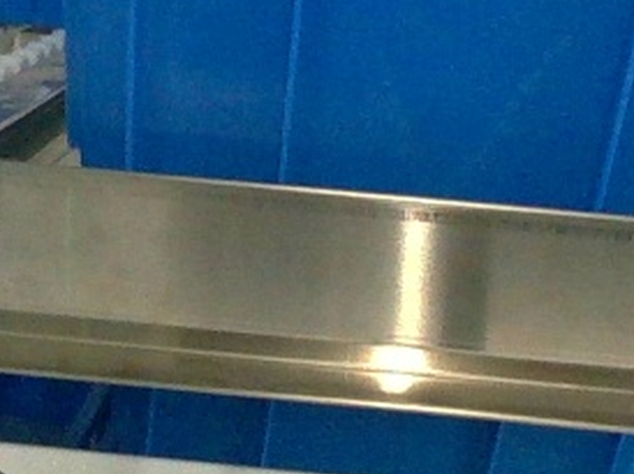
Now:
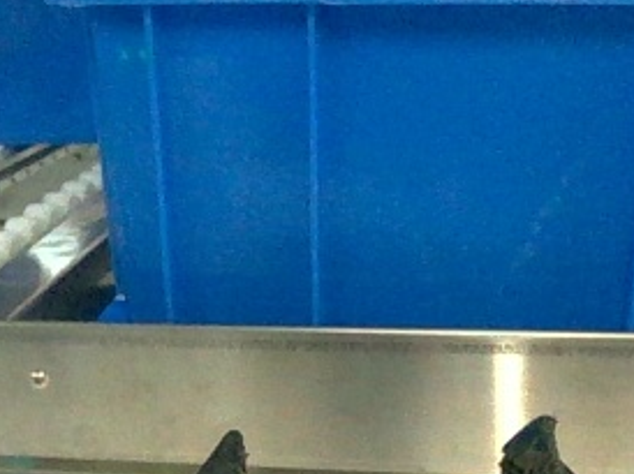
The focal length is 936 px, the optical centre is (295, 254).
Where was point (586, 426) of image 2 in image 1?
[543, 305]
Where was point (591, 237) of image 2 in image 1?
[567, 116]
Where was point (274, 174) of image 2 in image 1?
[254, 23]
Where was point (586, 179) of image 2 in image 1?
[570, 56]
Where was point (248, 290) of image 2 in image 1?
[214, 146]
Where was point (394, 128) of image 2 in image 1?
out of view
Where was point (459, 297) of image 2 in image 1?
[429, 169]
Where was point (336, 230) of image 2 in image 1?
[312, 88]
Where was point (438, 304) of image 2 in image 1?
[408, 175]
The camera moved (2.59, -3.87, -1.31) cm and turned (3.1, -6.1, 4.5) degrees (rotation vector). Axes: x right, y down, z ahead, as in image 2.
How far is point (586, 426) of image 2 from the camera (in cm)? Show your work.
Match in image 1: (543, 305)
Lens distortion: small
With the camera's turn undone = (543, 305) rotated by (-3.1, 6.1, -4.5) degrees = (660, 334)
Parallax in y = 334 - 426 = -92 px
Pixels from centre = 334 - 254 = 80 px
Depth = (focal length * move down - pixels from centre * move ahead) / parallax = (936 * (-3.87) - 80 * (-1.31)) / (-92) = (-3622.32 - (-104.8)) / (-92) = -3517.52 / (-92) = 38.2 cm
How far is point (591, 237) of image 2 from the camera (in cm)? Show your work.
Match in image 1: (567, 116)
Lens distortion: small
With the camera's turn undone = (567, 116) rotated by (-3.1, 6.1, -4.5) degrees = (666, 138)
Parallax in y = 138 - 237 = -99 px
Pixels from centre = 138 - 254 = -116 px
Depth = (focal length * move down - pixels from centre * move ahead) / parallax = (936 * (-3.87) - (-116) * (-1.31)) / (-99) = (-3622.32 - 151.96) / (-99) = -3774.28 / (-99) = 38.1 cm
